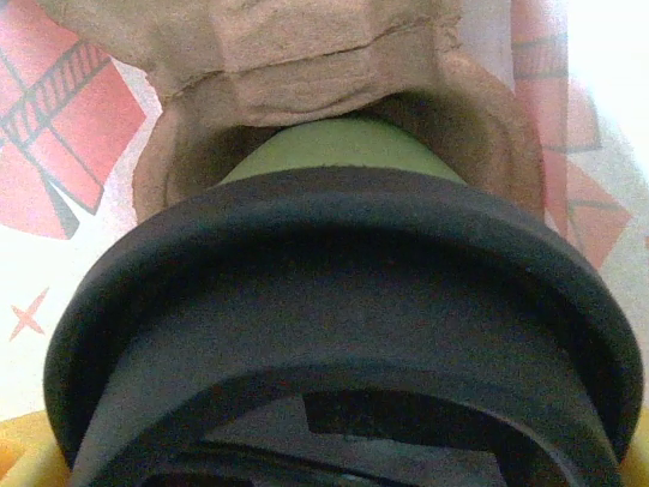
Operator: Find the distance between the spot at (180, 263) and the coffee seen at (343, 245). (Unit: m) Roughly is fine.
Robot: 0.02
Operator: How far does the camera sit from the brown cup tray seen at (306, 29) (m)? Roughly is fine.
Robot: 0.10
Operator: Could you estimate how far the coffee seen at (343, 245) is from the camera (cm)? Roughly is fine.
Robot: 6
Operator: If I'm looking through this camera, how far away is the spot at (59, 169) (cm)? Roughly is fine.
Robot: 16
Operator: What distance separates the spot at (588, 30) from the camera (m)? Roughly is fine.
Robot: 0.14
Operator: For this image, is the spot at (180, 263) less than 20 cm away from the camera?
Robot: yes
